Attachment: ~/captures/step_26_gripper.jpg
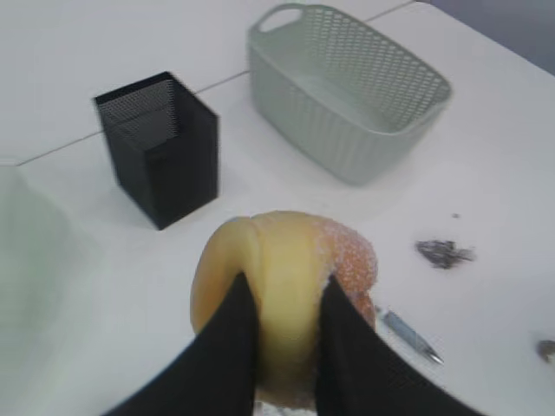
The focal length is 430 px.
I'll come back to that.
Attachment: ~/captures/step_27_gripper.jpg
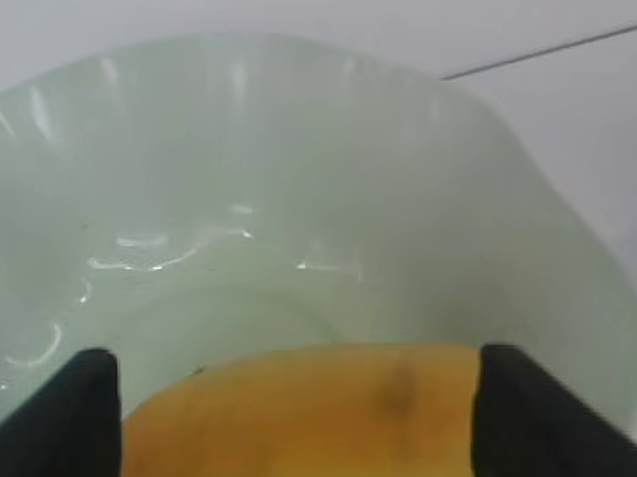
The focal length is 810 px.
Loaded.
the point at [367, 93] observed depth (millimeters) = 236
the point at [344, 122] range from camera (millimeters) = 242
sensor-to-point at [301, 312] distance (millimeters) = 255
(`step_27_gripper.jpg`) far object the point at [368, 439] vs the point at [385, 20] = point at [385, 20]
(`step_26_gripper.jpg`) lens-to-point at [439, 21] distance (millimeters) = 728
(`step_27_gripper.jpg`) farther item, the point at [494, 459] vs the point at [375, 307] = point at [375, 307]
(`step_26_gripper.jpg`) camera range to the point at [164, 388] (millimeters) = 68
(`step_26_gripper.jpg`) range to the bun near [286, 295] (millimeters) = 96
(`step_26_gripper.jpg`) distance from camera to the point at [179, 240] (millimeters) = 392
